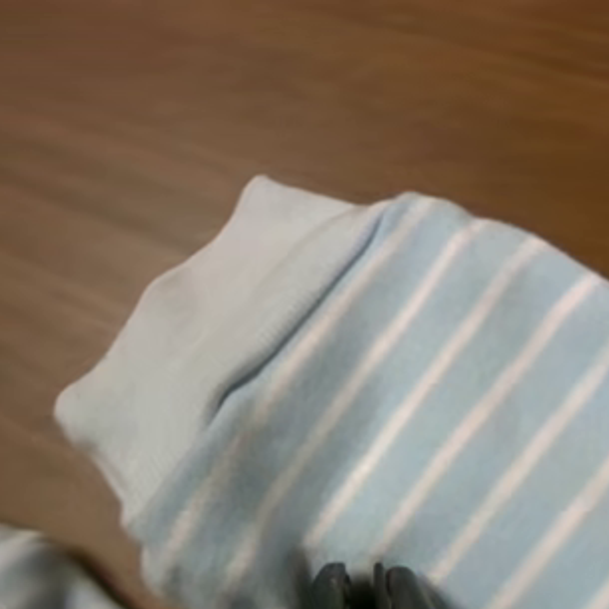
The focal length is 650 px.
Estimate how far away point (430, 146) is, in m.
0.129
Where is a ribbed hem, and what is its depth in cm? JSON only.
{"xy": [220, 308], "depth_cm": 12.3}
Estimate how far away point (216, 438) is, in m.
0.112
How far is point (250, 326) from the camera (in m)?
0.119
